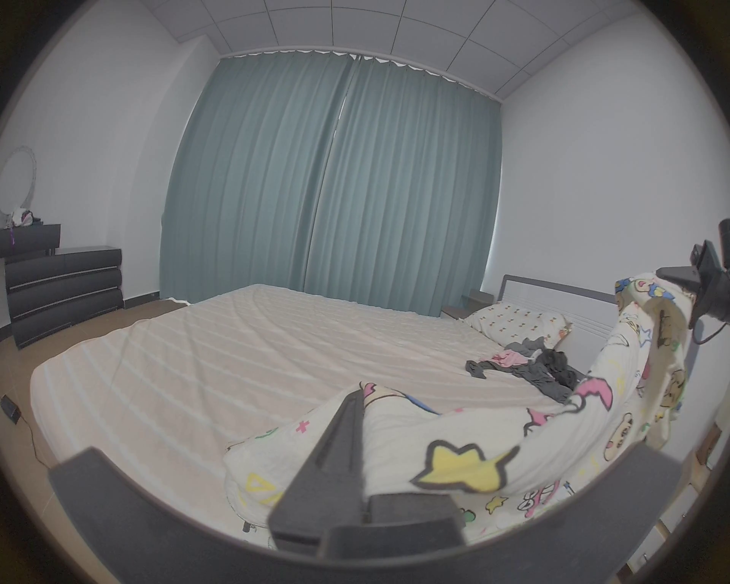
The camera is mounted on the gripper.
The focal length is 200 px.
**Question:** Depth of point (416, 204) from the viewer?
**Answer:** 1.62 metres

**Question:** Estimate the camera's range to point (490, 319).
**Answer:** 1.22 metres

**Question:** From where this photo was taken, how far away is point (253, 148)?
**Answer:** 1.39 metres

